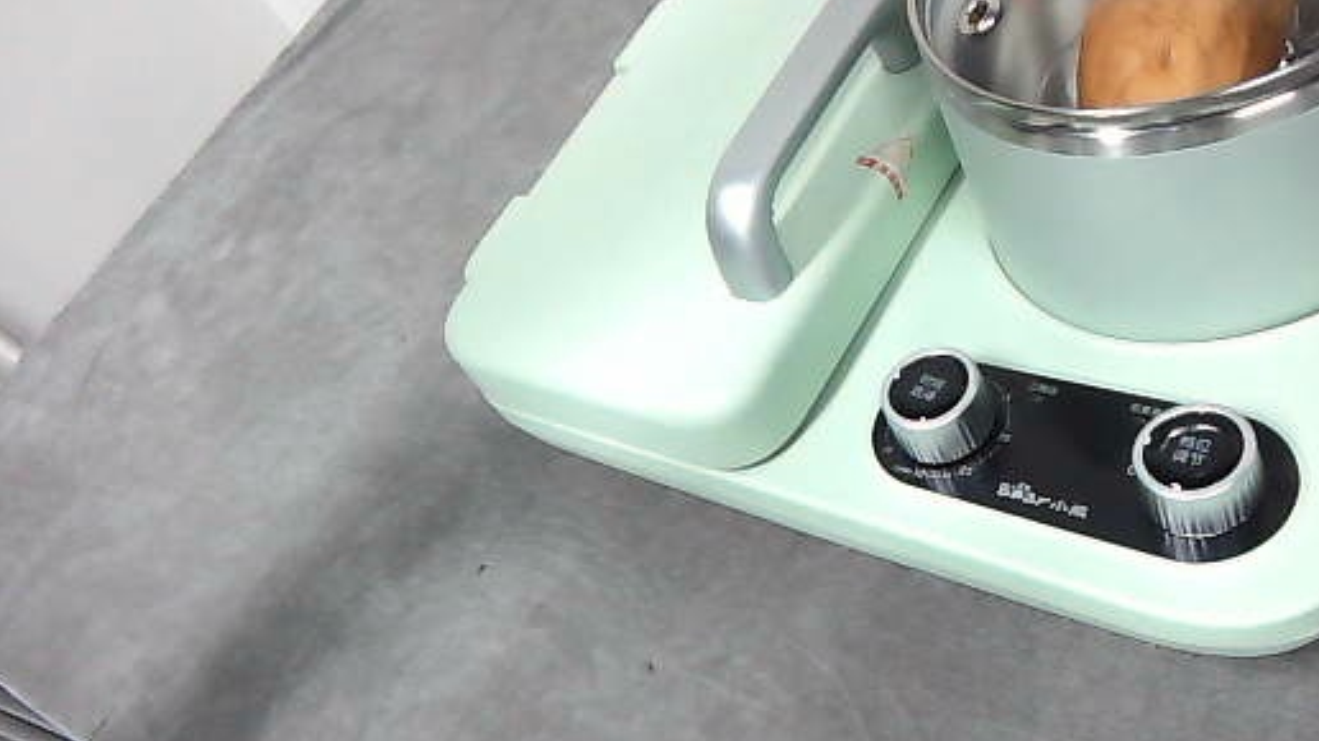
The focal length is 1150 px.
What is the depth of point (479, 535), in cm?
52.0
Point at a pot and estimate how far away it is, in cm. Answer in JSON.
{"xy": [1230, 213], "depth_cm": 31.2}
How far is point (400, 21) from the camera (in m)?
0.812
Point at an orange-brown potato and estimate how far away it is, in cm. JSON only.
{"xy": [1195, 8], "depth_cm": 32.2}
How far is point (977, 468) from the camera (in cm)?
36.7
